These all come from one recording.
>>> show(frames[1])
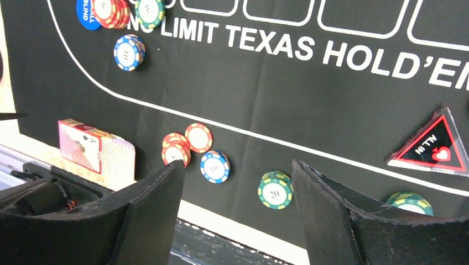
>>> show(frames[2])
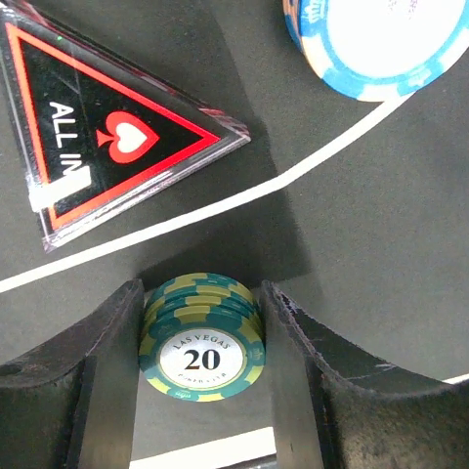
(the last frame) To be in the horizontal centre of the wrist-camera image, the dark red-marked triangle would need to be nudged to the right.
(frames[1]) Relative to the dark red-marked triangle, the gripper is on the left.
